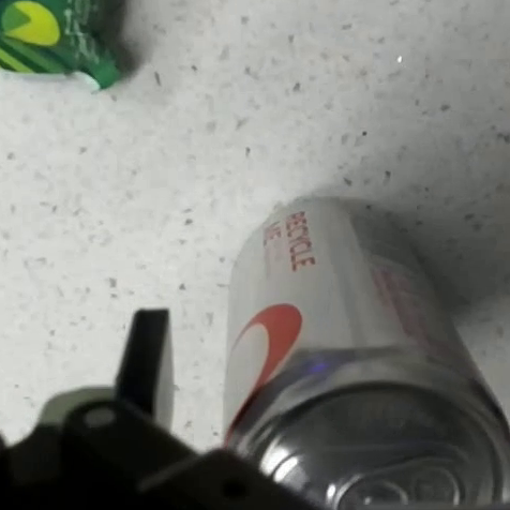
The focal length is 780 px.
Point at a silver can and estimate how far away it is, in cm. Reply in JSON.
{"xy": [363, 418], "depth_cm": 14.0}
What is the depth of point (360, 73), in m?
0.22
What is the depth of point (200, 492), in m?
0.09
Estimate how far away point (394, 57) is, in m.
0.22
